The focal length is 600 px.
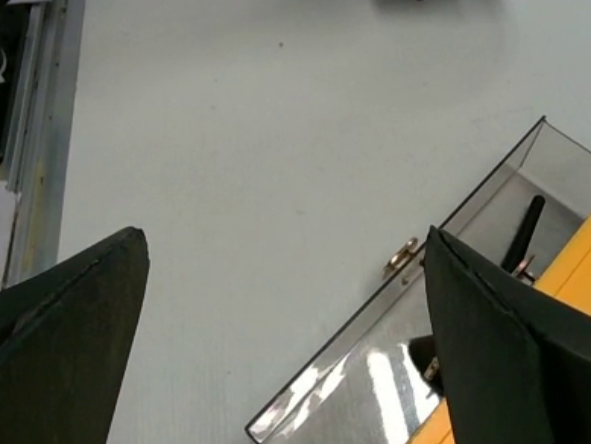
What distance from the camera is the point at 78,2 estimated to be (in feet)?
2.14

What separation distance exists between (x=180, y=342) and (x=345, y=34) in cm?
35.6

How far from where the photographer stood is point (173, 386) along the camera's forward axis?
0.45 m

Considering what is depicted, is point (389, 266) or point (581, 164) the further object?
point (581, 164)

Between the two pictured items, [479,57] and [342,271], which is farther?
[479,57]

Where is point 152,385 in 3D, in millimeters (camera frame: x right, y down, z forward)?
(-104, 118, 446)

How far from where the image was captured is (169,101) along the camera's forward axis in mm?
575

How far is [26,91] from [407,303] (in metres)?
0.41

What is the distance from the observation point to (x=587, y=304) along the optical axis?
0.741ft

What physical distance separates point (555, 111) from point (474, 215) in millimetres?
150

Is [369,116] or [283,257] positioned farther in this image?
[369,116]

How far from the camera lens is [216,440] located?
0.43 meters

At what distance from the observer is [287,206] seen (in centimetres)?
51.6

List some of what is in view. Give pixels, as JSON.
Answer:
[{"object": "clear drawer", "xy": [493, 189]}]

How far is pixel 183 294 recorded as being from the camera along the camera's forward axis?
0.48 metres

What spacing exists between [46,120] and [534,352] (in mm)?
573

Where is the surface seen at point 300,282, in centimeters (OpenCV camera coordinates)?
(0.4, 4.7, 48.3)

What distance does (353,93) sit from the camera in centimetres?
57.6
